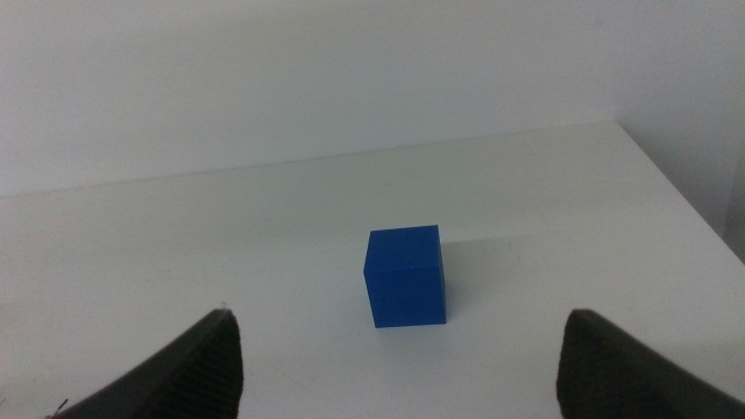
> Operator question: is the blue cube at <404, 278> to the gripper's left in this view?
no
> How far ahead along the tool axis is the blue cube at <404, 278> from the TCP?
0.199 m
